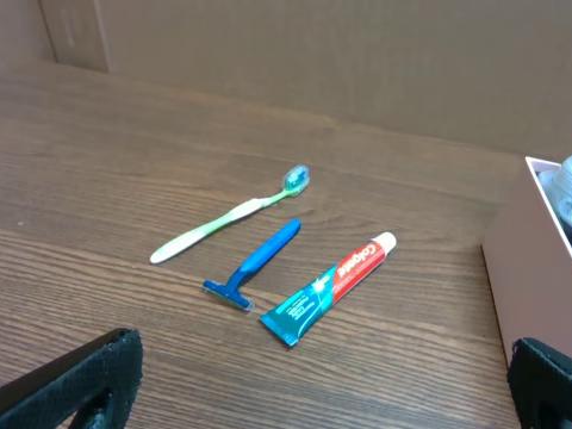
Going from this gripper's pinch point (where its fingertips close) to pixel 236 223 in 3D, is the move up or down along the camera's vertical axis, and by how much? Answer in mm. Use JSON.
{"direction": "up", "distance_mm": 25}

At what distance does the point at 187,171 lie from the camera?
17.61 inches

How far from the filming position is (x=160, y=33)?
1.977ft

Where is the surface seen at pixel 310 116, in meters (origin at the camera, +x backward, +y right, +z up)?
(-0.603, 0.039, 0.153)

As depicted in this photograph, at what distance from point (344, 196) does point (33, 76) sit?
1.709 feet

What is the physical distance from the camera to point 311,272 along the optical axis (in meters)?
0.33

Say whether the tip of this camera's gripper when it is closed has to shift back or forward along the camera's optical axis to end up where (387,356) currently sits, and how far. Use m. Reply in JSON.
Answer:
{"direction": "forward", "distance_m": 0.176}

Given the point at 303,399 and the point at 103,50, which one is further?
the point at 103,50

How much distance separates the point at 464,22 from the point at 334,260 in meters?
0.37

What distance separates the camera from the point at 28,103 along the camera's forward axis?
55.1cm

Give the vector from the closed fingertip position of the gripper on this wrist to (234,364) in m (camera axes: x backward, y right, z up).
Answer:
(-0.165, -0.042, -0.065)

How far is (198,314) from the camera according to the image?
0.953ft

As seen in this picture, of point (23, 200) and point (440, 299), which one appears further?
point (23, 200)

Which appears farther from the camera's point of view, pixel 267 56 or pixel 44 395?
pixel 267 56

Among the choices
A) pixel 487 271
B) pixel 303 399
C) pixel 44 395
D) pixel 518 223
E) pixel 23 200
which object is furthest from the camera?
pixel 23 200

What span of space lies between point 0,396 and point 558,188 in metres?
0.33

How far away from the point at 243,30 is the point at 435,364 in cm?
50.6

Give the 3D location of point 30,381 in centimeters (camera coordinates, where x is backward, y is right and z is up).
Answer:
(-7.0, -4.3, -2.8)

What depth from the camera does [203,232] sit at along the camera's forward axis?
353 mm

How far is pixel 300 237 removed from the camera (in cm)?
36.9

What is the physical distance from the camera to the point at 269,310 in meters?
0.30

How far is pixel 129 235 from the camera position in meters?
0.35

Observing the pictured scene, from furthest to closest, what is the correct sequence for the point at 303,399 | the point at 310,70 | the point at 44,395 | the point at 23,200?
the point at 310,70 > the point at 23,200 > the point at 303,399 > the point at 44,395

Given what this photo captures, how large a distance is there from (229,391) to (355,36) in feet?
1.56

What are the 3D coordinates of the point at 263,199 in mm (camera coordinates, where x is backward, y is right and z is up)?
(-402, -21, 15)

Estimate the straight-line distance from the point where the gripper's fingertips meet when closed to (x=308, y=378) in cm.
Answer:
17.7

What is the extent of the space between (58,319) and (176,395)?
0.340 feet
